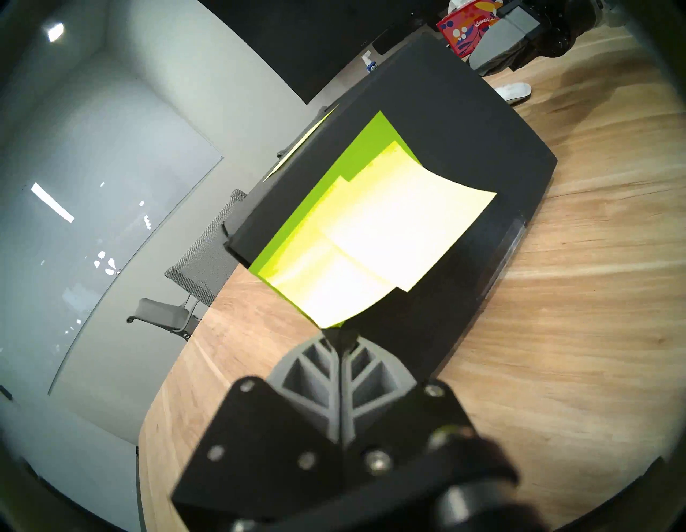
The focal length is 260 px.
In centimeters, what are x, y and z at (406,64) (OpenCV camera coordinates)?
(4.7, -14.3, 17.0)

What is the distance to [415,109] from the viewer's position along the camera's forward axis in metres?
0.169

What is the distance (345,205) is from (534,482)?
0.594 ft

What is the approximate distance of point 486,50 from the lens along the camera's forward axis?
186 millimetres

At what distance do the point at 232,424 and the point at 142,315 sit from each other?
174.6 centimetres

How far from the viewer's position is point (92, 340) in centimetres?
182.4

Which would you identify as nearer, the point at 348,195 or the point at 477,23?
the point at 348,195

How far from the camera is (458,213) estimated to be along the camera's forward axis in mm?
156

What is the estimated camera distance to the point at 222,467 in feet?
0.162

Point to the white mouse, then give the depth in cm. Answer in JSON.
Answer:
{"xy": [514, 92], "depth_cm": 31.3}

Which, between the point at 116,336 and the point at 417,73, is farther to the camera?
the point at 116,336

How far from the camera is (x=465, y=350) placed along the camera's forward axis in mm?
173

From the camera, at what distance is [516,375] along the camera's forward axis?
0.141 metres

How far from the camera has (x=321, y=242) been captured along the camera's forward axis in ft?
0.500

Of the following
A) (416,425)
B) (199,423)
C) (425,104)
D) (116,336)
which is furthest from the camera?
(116,336)

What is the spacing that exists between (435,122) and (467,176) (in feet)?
0.144

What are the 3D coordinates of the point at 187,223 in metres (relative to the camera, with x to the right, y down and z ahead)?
(-1.455, -0.385, 2.355)

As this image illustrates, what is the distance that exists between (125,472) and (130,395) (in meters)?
0.739
